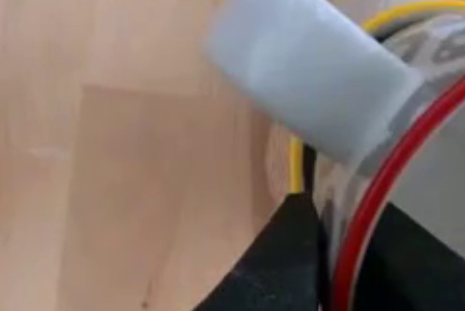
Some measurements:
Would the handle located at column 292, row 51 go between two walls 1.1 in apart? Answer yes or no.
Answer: yes
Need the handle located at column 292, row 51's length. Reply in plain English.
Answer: Judging from the image, the handle located at column 292, row 51 is about 1.0 in long.
